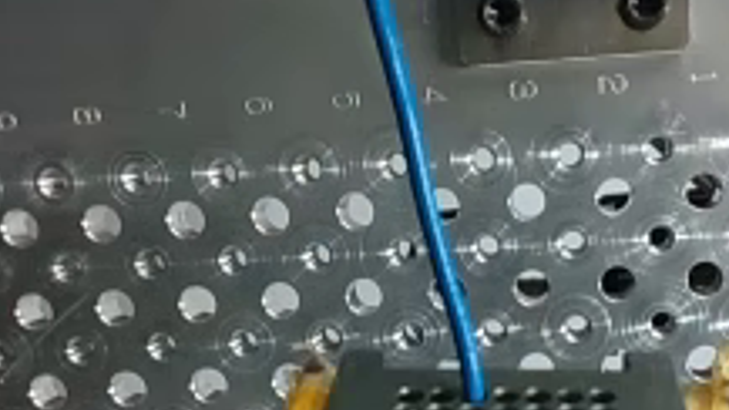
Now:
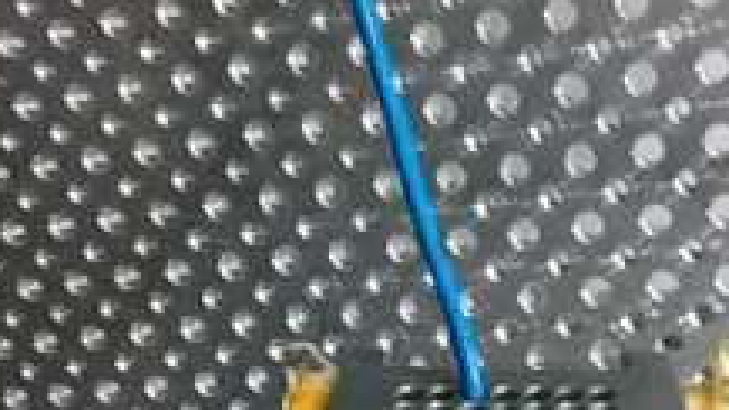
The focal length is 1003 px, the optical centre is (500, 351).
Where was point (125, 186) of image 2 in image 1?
out of view
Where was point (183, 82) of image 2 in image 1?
out of view
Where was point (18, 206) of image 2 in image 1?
out of view
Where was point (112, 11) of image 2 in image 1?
out of view
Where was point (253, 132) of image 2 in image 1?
out of view
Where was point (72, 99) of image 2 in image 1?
out of view
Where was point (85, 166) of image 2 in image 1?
out of view
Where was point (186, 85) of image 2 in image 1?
out of view
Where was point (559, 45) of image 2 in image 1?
out of view
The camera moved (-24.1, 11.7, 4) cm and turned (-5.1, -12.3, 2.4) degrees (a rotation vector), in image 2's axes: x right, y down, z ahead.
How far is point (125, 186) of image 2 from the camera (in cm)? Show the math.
Match in image 1: out of view, so can't triangulate
Depth by eye ~ 33.6 cm
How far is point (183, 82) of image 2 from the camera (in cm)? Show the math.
Match in image 1: out of view, so can't triangulate
Depth by eye ~ 31.9 cm
